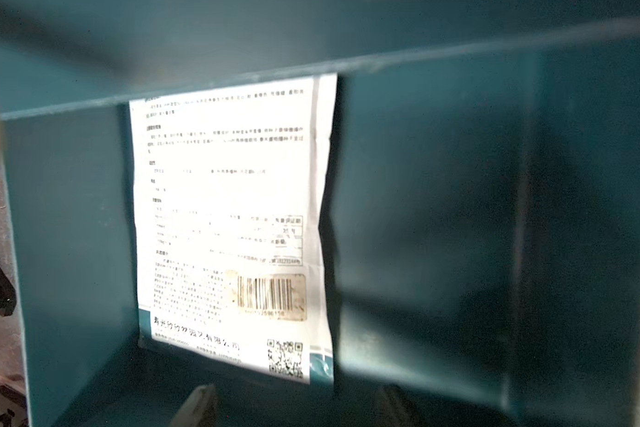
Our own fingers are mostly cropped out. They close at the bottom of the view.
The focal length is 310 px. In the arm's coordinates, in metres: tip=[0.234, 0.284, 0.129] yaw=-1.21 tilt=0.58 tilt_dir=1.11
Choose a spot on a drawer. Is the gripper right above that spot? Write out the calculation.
Drawer: at (429, 198)
Spot straight below the gripper: (332, 353)
Error right in the image ≈ 0.036 m
Error up in the image ≈ 0.061 m
Image right, in the arm's axes = (cos(yaw), sin(yaw)) = (cos(-1.21), sin(-1.21)) = (0.353, -0.936)
Image up, in the arm's axes = (-sin(yaw), cos(yaw)) = (0.936, 0.353)
Move = error right × image right + error up × image up = 0.036 × (0.353, -0.936) + 0.061 × (0.936, 0.353) = (0.070, -0.012) m
New position = tip + move = (0.234, 0.284) + (0.070, -0.012) = (0.304, 0.272) m
Length of the move = √(0.070² + (-0.012)²) = 0.071 m
Lined up (within 0.02 m)? 0.071 ≥ 0.02, so no
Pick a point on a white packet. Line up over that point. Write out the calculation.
White packet: at (233, 227)
Spot straight below the gripper: (332, 353)
Error right in the image ≈ -0.045 m
Error up in the image ≈ 0.049 m
Image right, in the arm's axes = (cos(yaw), sin(yaw)) = (cos(-1.21), sin(-1.21)) = (0.353, -0.936)
Image up, in the arm's axes = (-sin(yaw), cos(yaw)) = (0.936, 0.353)
Move = error right × image right + error up × image up = -0.045 × (0.353, -0.936) + 0.049 × (0.936, 0.353) = (0.030, 0.059) m
New position = tip + move = (0.234, 0.284) + (0.030, 0.059) = (0.264, 0.343) m
Length of the move = √(0.030² + 0.059²) = 0.066 m
Lined up already (within 0.02 m)? 0.066 ≥ 0.02, so no
